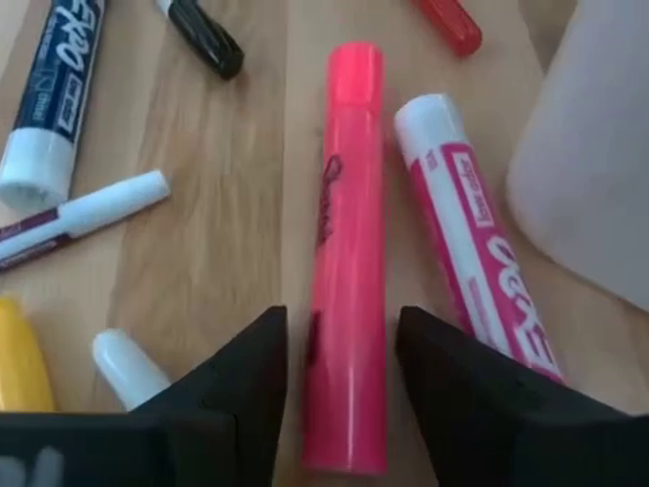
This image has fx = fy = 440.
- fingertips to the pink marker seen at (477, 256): 3.4 cm
